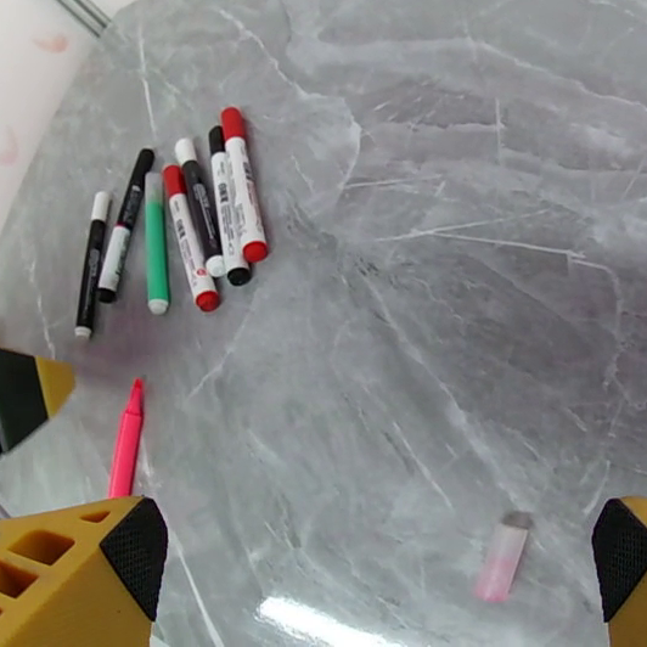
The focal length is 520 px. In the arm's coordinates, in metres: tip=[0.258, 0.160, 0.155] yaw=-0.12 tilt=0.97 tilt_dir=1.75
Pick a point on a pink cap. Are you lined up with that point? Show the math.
Pink cap: at (496, 557)
Going straight down, the gripper lands at: (512, 508)
Gap right in the image ≈ -0.006 m
Gap up in the image ≈ -0.022 m
Image right, in the arm's axes = (cos(yaw), sin(yaw)) = (cos(-0.12), sin(-0.12)) = (0.993, -0.120)
Image up, in the arm's axes = (-sin(yaw), cos(yaw)) = (0.120, 0.993)
Move = gap right × image right + gap up × image up = -0.006 × (0.993, -0.120) + (-0.022) × (0.120, 0.993) = (-0.009, -0.021) m
Goal = tip + move = (0.258, 0.160) + (-0.009, -0.021) = (0.249, 0.139) m
Distance to move = √((-0.009)² + (-0.021)²) = 0.023 m
Lined up (within 0.02 m)? 0.023 ≥ 0.02, so no
